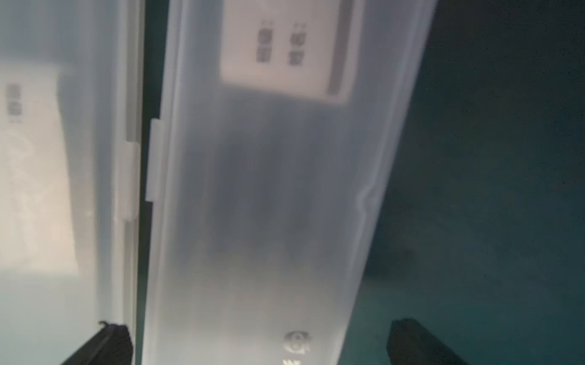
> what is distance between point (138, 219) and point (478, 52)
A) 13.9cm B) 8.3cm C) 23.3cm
A)
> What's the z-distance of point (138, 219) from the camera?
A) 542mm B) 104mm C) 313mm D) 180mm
B)
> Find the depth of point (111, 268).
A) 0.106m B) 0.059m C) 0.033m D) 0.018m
A)
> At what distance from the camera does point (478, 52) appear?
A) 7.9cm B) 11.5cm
B)
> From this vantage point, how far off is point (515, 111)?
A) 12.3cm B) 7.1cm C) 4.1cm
A)
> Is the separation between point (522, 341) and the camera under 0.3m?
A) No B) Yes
B)
